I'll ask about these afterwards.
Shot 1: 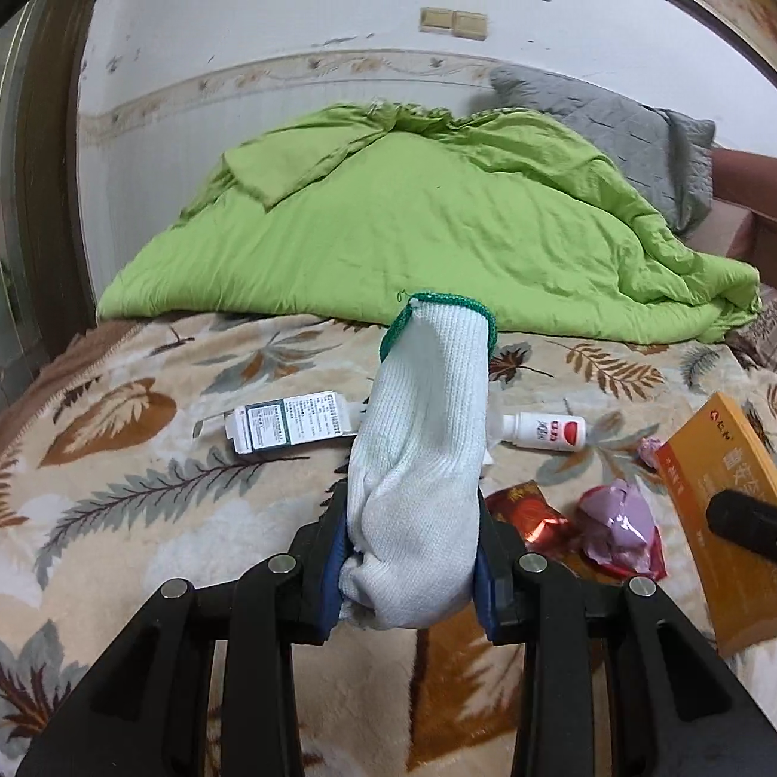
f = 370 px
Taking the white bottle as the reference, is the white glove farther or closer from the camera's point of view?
closer

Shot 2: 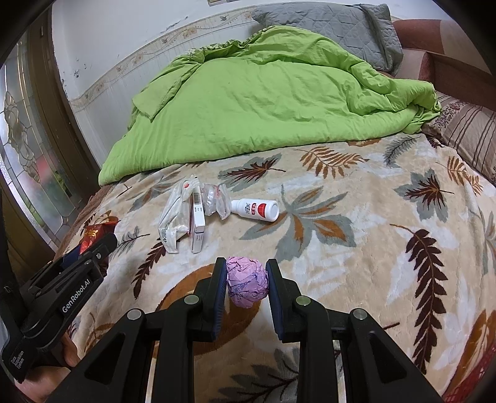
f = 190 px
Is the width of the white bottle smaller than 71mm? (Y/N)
Y

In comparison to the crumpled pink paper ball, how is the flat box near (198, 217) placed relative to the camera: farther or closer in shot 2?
farther

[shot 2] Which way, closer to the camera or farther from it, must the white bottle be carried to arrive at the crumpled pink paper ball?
closer

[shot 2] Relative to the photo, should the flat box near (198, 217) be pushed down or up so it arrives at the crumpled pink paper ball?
down

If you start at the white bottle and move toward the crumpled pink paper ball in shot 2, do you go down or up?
down

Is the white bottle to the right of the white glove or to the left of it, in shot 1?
right

